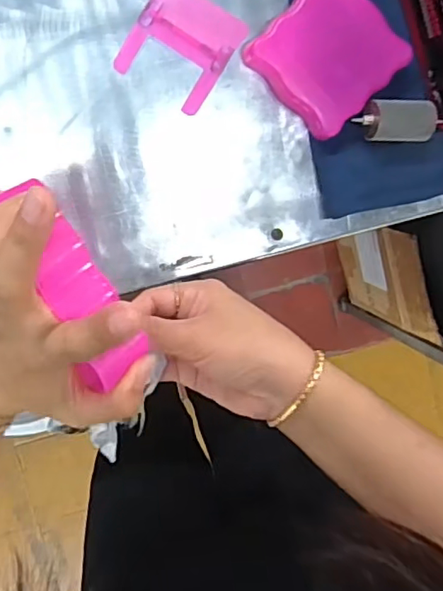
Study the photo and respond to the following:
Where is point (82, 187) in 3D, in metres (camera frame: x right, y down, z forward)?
(-0.120, -0.094, 0.464)

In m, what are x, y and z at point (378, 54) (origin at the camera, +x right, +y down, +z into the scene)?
(0.131, -0.203, 0.468)

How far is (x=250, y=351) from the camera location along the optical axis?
1.100 feet

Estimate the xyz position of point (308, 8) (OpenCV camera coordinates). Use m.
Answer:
(0.072, -0.238, 0.450)

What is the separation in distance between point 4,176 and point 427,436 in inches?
14.49

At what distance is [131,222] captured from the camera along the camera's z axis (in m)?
0.479

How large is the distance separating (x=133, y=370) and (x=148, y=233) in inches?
8.80

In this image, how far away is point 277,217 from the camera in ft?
1.672

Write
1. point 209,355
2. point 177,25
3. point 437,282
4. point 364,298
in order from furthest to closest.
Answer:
point 364,298, point 437,282, point 177,25, point 209,355

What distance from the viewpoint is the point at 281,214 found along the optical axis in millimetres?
510

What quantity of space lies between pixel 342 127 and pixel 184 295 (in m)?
0.231

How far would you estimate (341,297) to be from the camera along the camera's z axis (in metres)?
1.340

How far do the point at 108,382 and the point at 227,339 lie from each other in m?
0.088

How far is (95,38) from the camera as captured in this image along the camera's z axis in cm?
43.7

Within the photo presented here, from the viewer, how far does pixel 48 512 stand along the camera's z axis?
1.322 m

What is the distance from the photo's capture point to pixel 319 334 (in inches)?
54.27

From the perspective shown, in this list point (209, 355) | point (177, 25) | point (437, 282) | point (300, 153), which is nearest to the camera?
point (209, 355)

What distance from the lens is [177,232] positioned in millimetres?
491

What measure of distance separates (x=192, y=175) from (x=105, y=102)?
0.098 meters

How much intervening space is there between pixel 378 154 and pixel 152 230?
0.210 metres

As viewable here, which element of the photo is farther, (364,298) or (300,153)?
(364,298)

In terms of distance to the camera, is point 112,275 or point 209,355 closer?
point 209,355
